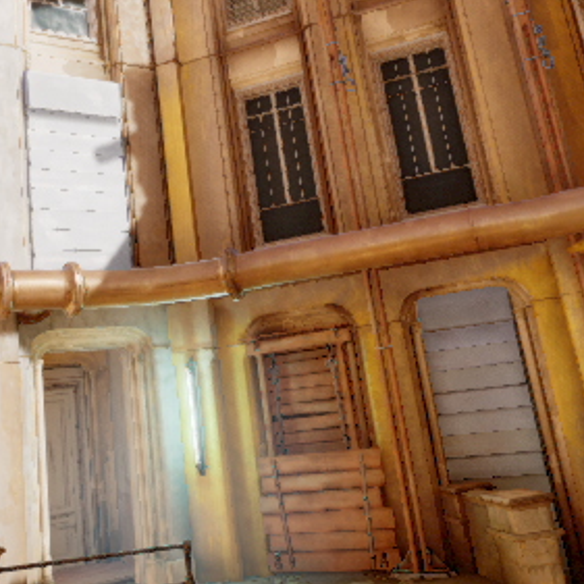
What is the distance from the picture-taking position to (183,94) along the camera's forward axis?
422 inches

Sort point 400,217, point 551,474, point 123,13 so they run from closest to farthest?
point 551,474, point 400,217, point 123,13

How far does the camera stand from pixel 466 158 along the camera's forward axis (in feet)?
32.6

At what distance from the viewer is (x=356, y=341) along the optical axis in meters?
9.61

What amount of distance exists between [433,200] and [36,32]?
6710mm

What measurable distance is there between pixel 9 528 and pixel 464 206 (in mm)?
7317

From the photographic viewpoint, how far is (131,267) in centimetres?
984

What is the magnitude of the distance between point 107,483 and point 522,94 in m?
8.91

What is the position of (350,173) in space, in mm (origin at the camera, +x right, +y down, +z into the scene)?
(803, -1747, 9656)

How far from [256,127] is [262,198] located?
1222 millimetres

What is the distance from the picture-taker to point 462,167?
32.5 ft

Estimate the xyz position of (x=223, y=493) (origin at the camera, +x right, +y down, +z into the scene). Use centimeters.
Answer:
(-100, 276, 949)

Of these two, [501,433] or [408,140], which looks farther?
[408,140]

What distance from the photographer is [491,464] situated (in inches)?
361

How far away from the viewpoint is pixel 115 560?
438 inches

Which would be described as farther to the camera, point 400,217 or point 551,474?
point 400,217

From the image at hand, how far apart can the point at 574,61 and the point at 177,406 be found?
7364 mm

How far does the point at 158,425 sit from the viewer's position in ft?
31.7

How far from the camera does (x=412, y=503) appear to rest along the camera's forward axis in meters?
9.11

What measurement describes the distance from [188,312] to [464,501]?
4.45 meters

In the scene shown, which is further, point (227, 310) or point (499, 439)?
point (227, 310)

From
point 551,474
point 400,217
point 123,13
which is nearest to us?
point 551,474

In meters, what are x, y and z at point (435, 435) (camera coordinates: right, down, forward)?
(1.83, 1.84, 9.27)
